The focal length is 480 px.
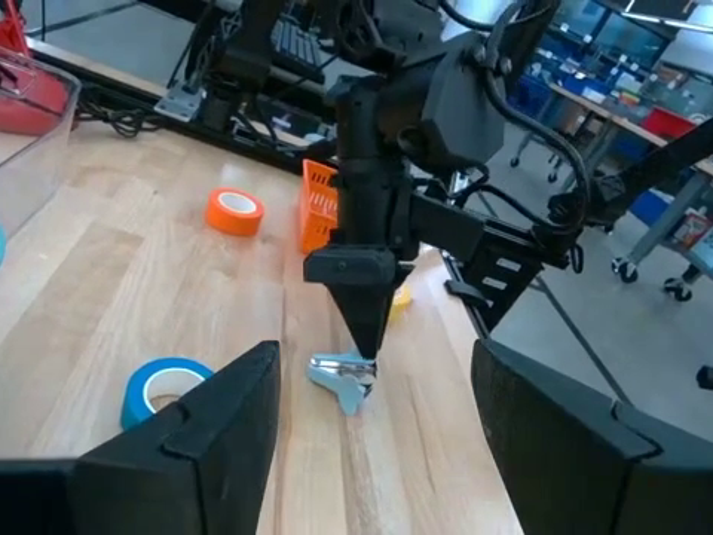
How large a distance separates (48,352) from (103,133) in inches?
14.47

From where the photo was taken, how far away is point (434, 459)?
0.36 meters

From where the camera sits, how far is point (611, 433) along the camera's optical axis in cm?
6.5

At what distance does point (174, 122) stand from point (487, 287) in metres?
0.57

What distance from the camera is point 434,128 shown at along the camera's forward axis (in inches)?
10.58

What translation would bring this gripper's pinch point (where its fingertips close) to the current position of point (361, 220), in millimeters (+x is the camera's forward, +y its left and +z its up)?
(211, 1, 51)

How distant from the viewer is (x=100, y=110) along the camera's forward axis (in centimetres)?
56.3

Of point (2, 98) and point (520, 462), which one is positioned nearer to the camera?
point (520, 462)

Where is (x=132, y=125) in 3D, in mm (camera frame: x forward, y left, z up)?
(605, 289, 183)

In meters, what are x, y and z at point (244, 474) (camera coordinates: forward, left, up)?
(0.076, 0.018, -0.033)

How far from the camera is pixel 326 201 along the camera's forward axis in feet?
2.09

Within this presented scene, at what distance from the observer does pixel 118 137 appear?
1.903 ft

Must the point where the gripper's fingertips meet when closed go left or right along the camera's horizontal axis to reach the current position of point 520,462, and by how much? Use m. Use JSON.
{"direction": "right", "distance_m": 0.025}

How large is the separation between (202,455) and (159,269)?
386 millimetres

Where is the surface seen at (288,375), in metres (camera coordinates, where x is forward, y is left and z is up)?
(0.374, 0.053, -0.084)

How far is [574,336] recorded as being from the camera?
2.59m

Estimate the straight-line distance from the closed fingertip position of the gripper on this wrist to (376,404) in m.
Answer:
0.29

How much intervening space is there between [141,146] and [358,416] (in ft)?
1.44

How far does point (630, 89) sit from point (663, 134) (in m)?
0.61

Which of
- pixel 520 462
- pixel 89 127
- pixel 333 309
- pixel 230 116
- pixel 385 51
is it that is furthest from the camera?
pixel 230 116

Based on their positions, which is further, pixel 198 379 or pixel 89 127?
pixel 89 127

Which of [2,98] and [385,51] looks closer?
[385,51]

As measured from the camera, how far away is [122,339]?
1.093 feet

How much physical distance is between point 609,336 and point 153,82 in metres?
2.75

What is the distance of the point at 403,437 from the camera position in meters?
0.37

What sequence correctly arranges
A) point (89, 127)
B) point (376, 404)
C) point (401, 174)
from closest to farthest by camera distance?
point (401, 174) → point (376, 404) → point (89, 127)

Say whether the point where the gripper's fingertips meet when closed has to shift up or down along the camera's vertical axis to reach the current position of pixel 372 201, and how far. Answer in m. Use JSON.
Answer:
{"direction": "up", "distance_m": 0.064}
